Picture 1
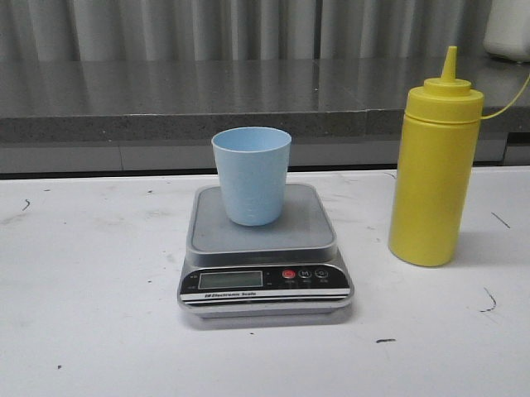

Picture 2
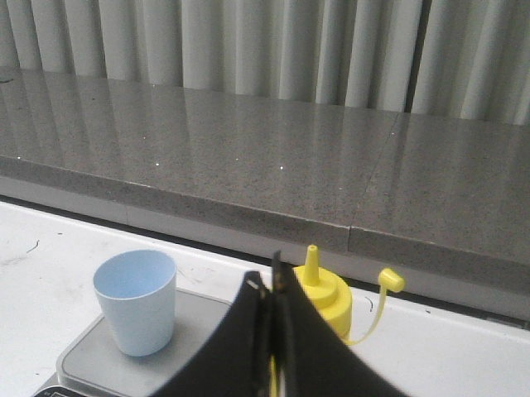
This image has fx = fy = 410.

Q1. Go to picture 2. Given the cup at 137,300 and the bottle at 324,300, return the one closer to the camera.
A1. the bottle

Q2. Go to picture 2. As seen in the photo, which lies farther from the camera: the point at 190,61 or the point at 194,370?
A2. the point at 190,61

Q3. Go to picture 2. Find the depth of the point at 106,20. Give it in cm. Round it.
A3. 127 cm

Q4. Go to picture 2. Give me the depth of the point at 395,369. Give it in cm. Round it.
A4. 44 cm

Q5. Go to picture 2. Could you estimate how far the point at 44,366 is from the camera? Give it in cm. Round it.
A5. 43 cm

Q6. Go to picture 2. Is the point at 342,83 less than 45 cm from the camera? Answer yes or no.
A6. no

